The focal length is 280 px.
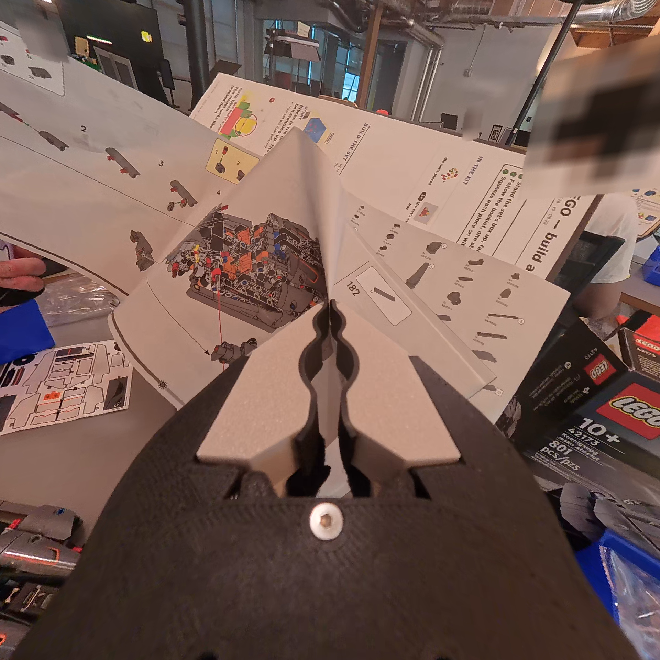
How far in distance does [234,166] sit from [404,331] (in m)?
0.239

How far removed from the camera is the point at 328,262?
0.151 metres

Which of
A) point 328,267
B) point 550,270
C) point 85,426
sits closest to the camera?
point 328,267

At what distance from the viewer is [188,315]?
198mm

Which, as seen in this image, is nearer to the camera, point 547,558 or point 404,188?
point 547,558

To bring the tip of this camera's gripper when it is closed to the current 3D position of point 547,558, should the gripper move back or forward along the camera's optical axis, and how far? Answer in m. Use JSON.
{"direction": "back", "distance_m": 0.104}

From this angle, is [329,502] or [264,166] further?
[264,166]

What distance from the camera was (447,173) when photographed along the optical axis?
244mm

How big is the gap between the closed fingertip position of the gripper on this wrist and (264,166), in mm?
134

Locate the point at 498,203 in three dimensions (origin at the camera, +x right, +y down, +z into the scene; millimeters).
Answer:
(139, -104, 228)

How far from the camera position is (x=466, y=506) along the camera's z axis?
0.181 ft

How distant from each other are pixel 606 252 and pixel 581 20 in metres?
6.250

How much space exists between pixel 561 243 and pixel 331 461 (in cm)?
23.7

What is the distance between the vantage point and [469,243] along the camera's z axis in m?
0.228

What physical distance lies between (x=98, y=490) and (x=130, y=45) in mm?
7752

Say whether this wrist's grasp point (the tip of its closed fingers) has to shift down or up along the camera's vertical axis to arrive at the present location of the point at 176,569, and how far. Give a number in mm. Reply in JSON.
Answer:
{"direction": "down", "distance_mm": 52}

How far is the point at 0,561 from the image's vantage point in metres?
0.217

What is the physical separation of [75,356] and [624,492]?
2.314 feet

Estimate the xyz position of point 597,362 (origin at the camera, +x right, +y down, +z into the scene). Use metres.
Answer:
(0.230, 0.028, 0.237)

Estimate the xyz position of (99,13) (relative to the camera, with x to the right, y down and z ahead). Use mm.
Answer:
(-3759, -5168, 4523)

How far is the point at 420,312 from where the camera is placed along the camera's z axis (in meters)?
0.224

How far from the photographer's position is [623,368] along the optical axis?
216mm

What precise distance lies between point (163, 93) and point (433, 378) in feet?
8.977

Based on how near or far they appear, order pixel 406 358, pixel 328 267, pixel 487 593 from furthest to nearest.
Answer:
pixel 328 267 → pixel 406 358 → pixel 487 593

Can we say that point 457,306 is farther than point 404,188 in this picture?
No

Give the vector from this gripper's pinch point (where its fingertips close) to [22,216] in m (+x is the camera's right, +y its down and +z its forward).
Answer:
(-0.302, -0.097, 0.119)

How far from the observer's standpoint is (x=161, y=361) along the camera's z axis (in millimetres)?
192
